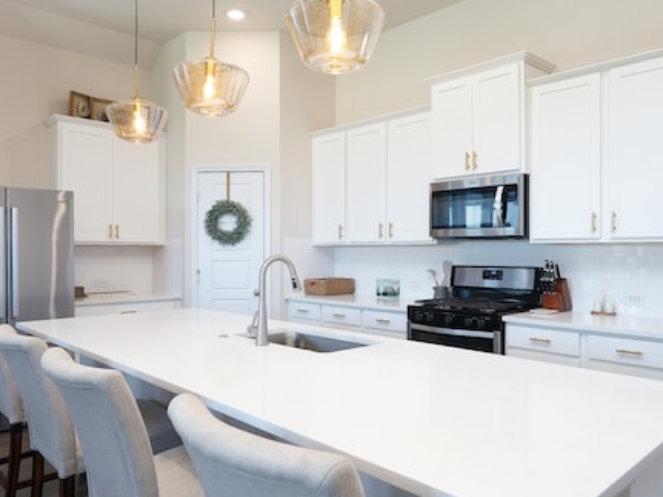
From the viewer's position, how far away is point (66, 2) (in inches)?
181

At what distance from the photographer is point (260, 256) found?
5.15 meters

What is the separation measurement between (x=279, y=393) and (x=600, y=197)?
2527 mm

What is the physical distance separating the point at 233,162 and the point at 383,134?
1.47 meters

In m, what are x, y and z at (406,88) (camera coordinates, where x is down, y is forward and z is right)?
(-1.43, 4.90, 0.68)

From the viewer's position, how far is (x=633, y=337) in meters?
2.82

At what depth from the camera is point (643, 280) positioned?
3.33 m

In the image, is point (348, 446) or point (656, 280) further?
point (656, 280)

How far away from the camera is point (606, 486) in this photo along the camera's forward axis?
0.92m

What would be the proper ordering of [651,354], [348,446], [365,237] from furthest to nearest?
[365,237], [651,354], [348,446]

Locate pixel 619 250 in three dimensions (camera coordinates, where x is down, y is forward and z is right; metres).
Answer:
(0.01, 3.44, 1.83)

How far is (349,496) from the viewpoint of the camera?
78 cm

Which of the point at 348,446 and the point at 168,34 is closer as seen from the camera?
the point at 348,446

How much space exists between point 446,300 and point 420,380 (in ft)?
7.79

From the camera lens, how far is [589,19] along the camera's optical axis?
3.69 meters

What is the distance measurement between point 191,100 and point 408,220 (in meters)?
2.19

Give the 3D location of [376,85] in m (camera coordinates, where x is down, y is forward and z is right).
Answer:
(-1.54, 5.16, 0.42)

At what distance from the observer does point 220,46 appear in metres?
5.14

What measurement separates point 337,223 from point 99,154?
2.24 m

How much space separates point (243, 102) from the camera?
5161mm

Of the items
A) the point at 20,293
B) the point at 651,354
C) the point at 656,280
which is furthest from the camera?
the point at 20,293

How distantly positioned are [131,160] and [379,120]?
2.36 m

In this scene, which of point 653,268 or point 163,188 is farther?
point 163,188
